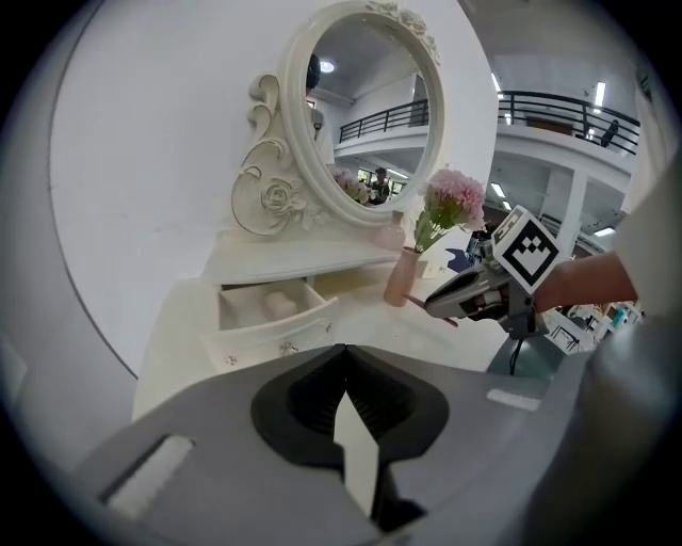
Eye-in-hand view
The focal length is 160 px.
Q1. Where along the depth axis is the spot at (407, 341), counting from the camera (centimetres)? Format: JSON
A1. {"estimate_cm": 27.0}

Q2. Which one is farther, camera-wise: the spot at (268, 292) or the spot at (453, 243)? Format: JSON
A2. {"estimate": "spot at (453, 243)"}

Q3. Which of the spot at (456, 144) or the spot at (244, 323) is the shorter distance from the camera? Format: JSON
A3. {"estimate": "spot at (244, 323)"}

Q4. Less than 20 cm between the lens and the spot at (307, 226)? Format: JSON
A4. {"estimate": false}

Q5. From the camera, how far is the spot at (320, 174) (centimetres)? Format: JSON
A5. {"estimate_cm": 29.6}

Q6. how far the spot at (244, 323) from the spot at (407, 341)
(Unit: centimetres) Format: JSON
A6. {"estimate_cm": 28.5}

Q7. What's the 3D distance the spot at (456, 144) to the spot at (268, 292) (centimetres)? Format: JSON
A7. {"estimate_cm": 79.6}

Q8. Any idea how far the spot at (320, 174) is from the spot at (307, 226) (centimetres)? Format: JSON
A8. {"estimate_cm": 11.6}

